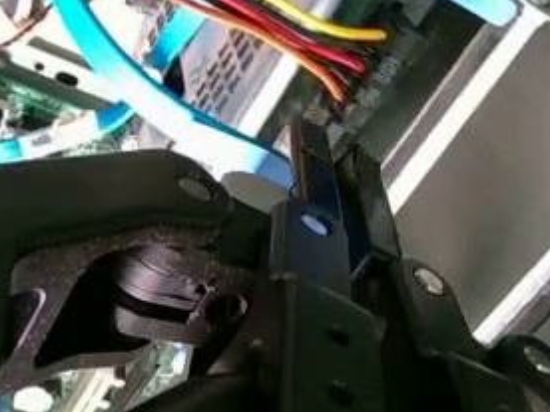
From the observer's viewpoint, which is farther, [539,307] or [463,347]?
[539,307]

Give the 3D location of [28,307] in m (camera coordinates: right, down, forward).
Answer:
(-0.029, 0.012, 0.093)

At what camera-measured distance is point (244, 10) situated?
0.151 metres

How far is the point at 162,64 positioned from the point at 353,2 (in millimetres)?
92

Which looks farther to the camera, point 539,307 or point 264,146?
point 539,307

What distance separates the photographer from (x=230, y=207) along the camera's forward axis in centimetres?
11.5

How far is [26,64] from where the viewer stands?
0.306m

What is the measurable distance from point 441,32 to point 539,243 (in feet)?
0.261

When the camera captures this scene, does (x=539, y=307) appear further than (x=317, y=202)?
Yes

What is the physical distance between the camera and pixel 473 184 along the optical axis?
0.263m

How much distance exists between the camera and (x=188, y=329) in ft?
0.370

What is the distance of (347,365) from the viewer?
0.088 m

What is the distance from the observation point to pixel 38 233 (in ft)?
0.288

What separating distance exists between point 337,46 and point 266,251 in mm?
61

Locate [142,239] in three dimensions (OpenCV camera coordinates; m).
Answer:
(-0.017, 0.004, 0.103)

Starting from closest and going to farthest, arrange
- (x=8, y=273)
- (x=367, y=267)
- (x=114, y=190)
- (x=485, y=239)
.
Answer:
1. (x=8, y=273)
2. (x=114, y=190)
3. (x=367, y=267)
4. (x=485, y=239)

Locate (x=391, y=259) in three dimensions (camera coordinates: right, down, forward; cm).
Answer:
(1.9, 0.9, 13.0)

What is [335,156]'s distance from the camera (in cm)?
17.4

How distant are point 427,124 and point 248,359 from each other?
100 millimetres

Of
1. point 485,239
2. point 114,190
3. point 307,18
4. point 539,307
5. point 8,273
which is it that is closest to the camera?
point 8,273

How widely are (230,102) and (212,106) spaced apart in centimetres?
1.3

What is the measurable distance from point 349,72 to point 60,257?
0.089 metres

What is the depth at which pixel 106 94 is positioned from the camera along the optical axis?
31.8 cm
